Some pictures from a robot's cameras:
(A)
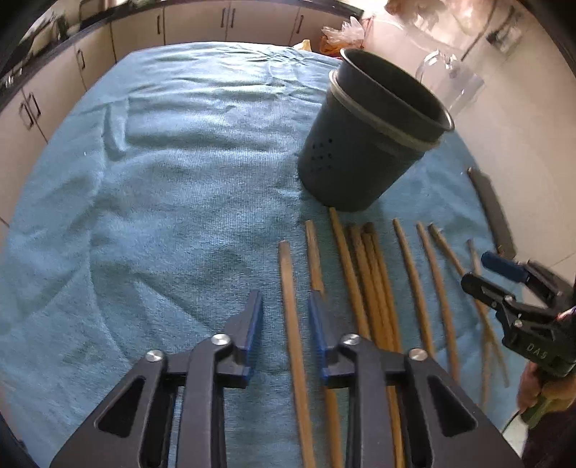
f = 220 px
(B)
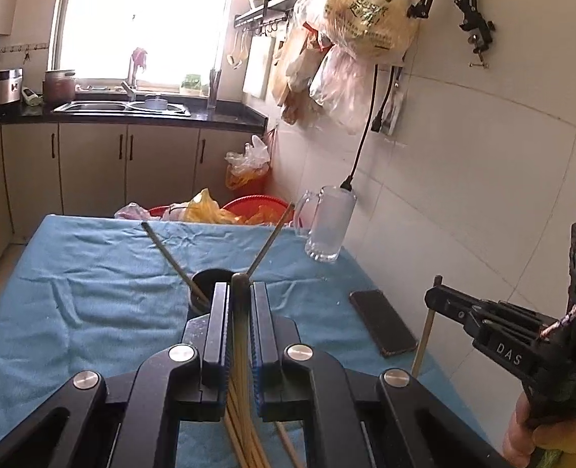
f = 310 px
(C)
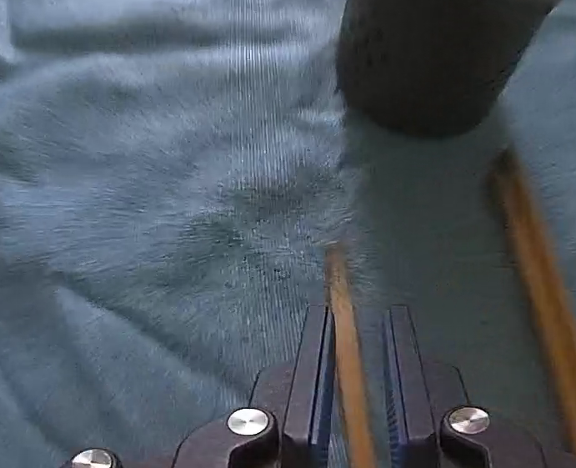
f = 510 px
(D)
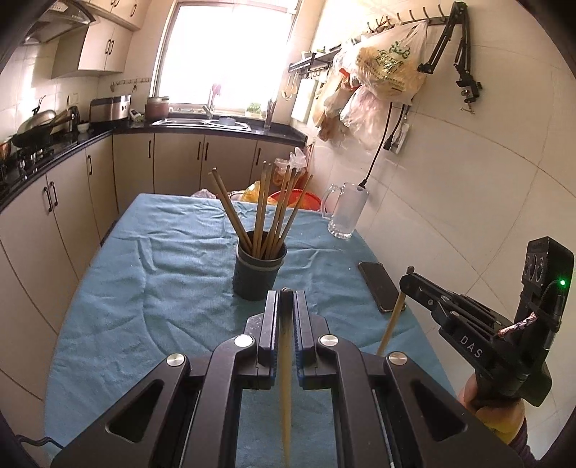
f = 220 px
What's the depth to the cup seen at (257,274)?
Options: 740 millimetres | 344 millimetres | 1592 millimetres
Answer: 344 millimetres
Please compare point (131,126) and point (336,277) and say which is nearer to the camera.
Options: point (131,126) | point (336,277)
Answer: point (336,277)
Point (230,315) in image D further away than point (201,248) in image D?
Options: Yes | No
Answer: No
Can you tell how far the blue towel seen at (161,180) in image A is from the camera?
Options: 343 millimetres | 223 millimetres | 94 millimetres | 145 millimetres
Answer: 145 millimetres
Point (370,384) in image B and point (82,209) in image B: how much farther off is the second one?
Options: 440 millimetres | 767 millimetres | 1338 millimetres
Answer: 1338 millimetres
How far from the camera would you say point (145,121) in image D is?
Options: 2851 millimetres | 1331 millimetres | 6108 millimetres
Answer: 1331 millimetres
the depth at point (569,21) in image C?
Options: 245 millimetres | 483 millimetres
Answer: 245 millimetres
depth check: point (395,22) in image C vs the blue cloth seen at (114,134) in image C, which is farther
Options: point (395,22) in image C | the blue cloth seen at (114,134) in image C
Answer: the blue cloth seen at (114,134) in image C
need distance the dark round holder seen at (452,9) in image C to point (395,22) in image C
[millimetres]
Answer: 22 millimetres
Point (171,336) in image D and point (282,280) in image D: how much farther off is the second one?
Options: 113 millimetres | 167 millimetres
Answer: 167 millimetres
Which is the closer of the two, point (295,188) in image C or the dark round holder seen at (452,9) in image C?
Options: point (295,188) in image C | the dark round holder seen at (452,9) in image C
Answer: the dark round holder seen at (452,9) in image C
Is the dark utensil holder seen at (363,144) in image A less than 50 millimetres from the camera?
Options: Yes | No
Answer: No
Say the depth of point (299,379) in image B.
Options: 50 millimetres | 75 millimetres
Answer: 75 millimetres
